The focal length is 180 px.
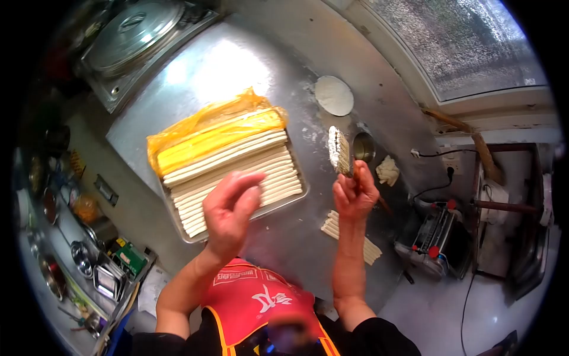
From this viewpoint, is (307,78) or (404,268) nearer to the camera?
(307,78)

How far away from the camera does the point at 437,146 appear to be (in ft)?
1.886

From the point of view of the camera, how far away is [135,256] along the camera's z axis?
2.800 feet

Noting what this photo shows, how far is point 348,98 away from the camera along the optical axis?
2.167ft

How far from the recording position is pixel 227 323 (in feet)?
0.797

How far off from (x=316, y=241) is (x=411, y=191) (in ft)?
2.220

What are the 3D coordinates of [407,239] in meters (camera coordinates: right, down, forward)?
(0.736, 0.343, 0.924)

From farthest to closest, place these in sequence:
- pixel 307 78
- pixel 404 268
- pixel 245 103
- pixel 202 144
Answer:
1. pixel 404 268
2. pixel 307 78
3. pixel 245 103
4. pixel 202 144

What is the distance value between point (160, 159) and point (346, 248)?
0.597m

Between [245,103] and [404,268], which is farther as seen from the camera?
[404,268]

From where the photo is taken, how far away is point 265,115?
570 mm

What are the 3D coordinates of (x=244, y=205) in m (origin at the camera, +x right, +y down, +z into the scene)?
(-0.054, 0.025, 0.209)

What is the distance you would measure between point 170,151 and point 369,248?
3.140ft

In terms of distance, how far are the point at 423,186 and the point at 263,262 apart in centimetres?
91.8

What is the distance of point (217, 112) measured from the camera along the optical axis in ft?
1.851

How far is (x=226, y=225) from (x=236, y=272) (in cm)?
34.9

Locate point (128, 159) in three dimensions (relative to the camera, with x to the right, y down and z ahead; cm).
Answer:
(-60.6, -9.4, 47.5)

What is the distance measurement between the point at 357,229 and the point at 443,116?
62.3 cm

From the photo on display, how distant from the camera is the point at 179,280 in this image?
24.1 cm

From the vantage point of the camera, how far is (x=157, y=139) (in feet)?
1.481

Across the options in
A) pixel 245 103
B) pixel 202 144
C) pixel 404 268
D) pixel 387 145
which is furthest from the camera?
pixel 404 268

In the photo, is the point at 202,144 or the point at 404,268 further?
the point at 404,268

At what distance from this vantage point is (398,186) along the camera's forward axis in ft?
3.065
